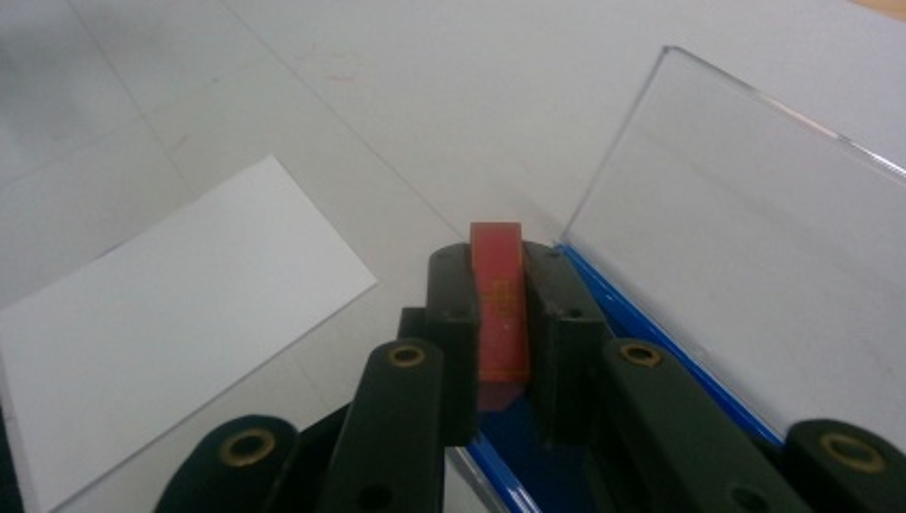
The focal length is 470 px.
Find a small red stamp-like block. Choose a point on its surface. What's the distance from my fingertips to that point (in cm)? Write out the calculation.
Where the fingertips would meet: pixel (488, 283), depth ≈ 11.2 cm
Small red stamp-like block: pixel (494, 238), depth ≈ 10.6 cm
Ahead = object depth - fingertip depth = 10.6 - 11.2 = -0.6 cm
Right of the fingertips ≈ 0.1 cm
Down from the fingertips ≈ -1.1 cm
Total distance = √(ahead² + right² + down²) = √((-0.6)² + 0.1² + (-1.1)²) = 1.3 cm
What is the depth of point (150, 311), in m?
0.211
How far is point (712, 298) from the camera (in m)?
0.194
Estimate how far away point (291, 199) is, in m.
0.240
